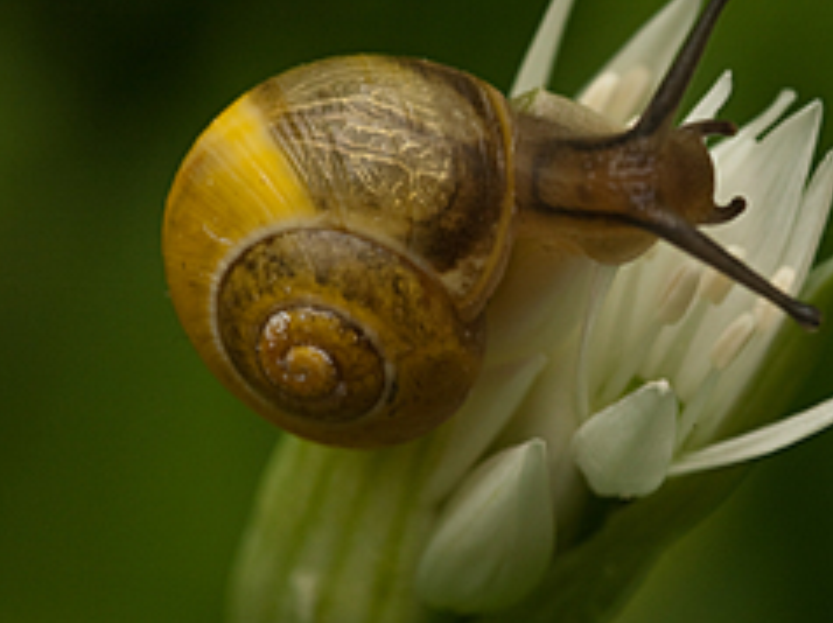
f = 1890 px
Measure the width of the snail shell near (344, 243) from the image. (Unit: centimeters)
around 1.5 centimetres
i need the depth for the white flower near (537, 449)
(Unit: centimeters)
around 7.2 centimetres
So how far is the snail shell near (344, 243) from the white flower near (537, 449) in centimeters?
around 1.1 centimetres
